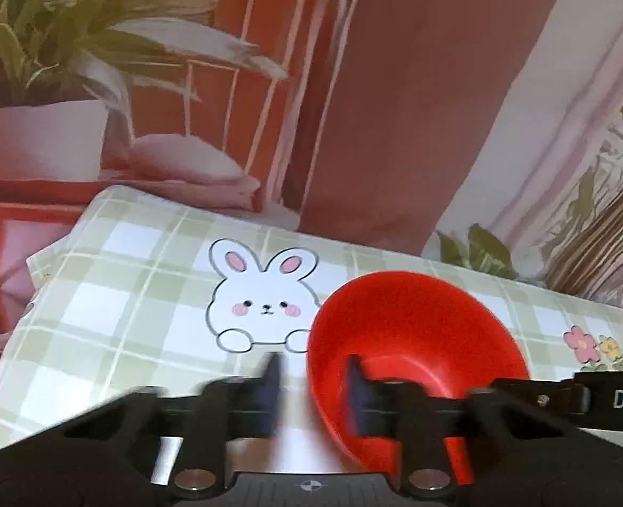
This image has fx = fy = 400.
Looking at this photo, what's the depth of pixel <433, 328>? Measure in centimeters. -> 20.4 centimeters
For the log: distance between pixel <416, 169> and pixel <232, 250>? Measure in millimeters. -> 138 millimeters
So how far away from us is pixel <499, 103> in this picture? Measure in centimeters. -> 21.8 centimeters
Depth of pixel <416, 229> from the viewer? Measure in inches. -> 12.5 inches
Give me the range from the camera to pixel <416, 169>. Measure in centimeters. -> 27.1 centimeters
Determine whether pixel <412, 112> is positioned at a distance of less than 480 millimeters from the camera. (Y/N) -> Y
